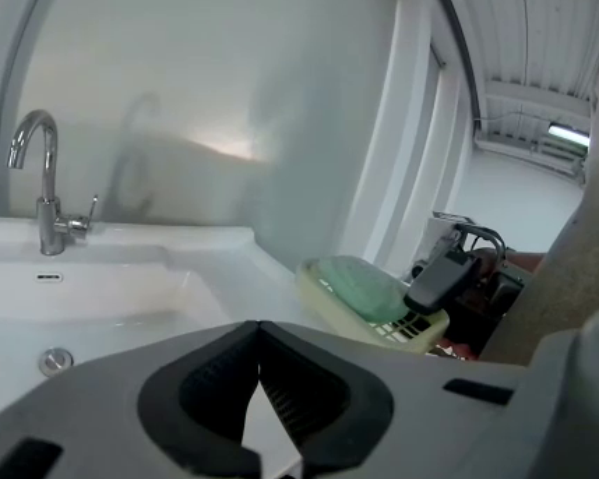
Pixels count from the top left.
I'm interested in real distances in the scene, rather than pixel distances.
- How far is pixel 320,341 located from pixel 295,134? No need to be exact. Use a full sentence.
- The distance of pixel 320,341 from pixel 295,134 is about 79 cm.
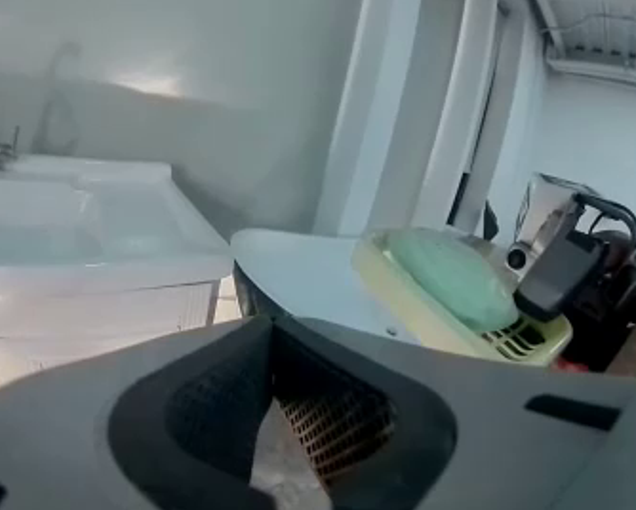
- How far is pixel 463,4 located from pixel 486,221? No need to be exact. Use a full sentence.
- The distance of pixel 463,4 from pixel 486,221 is about 165 cm.
